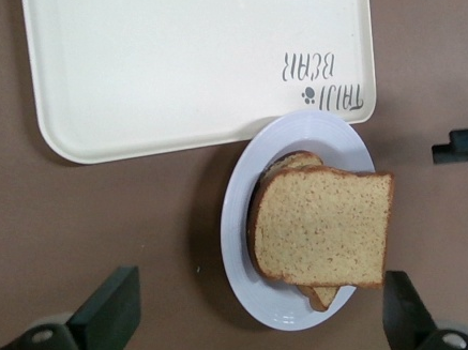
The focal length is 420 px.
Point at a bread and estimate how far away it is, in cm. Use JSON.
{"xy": [319, 217], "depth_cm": 38.6}
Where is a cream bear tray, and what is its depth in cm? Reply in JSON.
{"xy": [195, 5], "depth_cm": 37.1}
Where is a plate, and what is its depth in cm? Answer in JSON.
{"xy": [276, 303], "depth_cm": 39.7}
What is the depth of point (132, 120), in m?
0.332
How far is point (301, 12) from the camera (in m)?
0.458
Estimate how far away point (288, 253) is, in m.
0.374
